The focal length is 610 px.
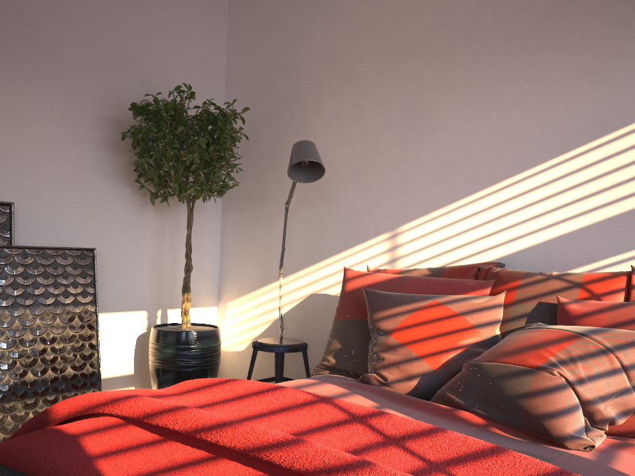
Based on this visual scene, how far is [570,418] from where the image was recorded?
1.69m

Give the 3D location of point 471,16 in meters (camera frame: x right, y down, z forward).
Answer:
(0.80, -1.15, 3.21)

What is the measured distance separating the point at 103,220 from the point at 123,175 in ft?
1.05

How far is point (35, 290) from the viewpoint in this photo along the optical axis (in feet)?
10.6

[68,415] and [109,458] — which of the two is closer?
[109,458]

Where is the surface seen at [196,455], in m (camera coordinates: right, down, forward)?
(-0.29, 0.52, 1.42)

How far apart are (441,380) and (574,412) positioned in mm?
596

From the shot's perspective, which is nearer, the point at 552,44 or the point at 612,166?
the point at 612,166

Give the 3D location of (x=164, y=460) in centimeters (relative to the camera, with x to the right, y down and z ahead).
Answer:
(-37, 53, 142)

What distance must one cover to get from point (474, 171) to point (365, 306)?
0.97 metres

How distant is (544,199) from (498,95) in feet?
1.93

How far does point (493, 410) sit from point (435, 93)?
6.46 feet

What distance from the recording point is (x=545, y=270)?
9.45ft

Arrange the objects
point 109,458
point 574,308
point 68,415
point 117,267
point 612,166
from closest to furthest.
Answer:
point 109,458
point 68,415
point 574,308
point 612,166
point 117,267

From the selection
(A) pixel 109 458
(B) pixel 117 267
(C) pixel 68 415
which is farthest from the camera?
(B) pixel 117 267

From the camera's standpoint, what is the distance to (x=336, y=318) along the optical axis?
2836mm

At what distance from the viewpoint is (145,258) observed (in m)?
3.96

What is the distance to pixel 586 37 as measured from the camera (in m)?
2.82

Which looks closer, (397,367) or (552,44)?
(397,367)

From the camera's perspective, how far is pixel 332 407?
1595mm

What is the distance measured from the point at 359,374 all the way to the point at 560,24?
1893 mm

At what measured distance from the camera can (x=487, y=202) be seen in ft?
10.2

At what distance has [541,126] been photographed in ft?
9.62
